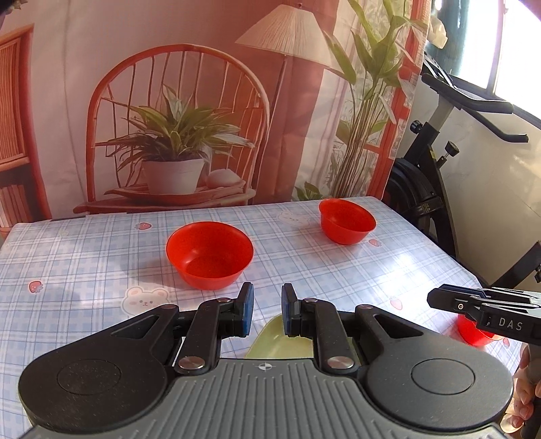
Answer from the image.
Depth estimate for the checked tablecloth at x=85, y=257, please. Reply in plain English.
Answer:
The range from the camera to the checked tablecloth at x=85, y=257 is 13.0 inches.
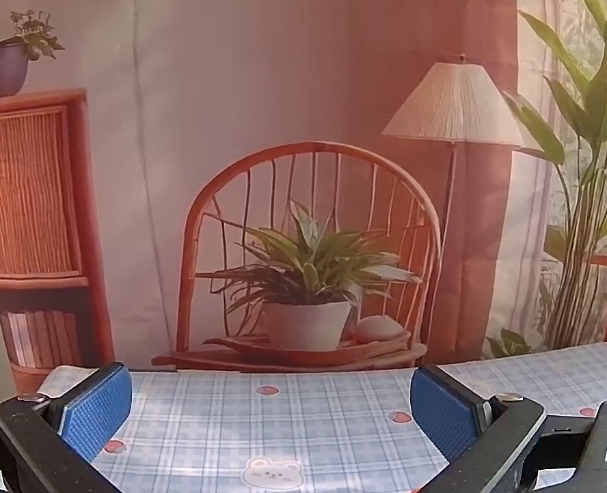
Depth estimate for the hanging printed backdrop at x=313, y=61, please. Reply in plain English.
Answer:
The range from the camera to the hanging printed backdrop at x=313, y=61 is 27.7 inches.
